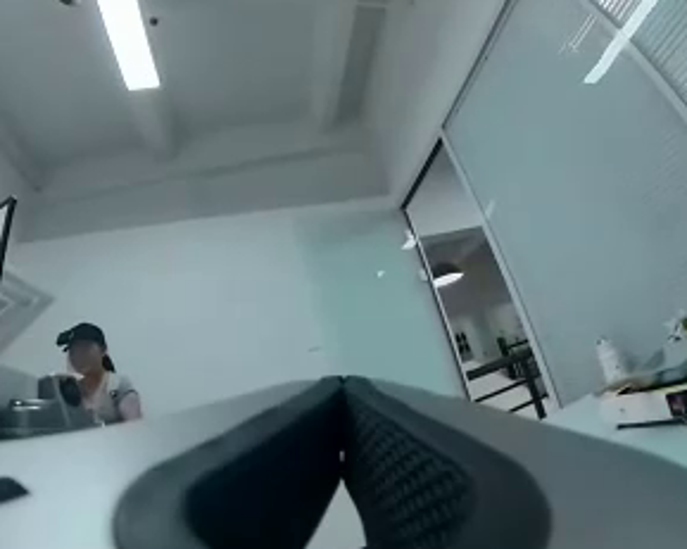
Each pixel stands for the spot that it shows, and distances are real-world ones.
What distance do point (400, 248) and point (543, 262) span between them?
140.0cm

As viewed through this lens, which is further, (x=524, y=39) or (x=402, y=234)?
(x=402, y=234)

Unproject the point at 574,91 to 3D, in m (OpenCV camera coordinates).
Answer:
(0.877, -0.655, 1.094)

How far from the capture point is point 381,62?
8.406 feet

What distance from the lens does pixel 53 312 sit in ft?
7.639

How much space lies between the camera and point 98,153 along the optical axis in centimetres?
282.2

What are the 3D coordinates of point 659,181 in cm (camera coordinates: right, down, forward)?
(99.9, -24.9, 88.9)

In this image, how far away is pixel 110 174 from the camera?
2.782 m

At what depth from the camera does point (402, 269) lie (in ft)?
9.063

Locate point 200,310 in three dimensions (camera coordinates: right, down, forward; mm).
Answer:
(-1011, 274, 2495)

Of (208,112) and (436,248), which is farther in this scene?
(436,248)

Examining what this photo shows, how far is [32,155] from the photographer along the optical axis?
2544 millimetres

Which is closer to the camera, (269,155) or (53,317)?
(53,317)

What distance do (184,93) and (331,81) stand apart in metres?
1.239

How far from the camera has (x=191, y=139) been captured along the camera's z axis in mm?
3006

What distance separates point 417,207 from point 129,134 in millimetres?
2617

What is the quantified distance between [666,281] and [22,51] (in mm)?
3738

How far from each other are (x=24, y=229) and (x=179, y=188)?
4.757ft

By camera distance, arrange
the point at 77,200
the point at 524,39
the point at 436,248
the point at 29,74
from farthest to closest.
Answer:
1. the point at 436,248
2. the point at 77,200
3. the point at 29,74
4. the point at 524,39

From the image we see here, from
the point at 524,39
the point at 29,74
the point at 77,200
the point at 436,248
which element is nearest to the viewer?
the point at 524,39

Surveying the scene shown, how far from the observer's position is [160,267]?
2.552m

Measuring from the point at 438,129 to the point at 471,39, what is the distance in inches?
24.07

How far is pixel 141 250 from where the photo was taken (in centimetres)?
257.1
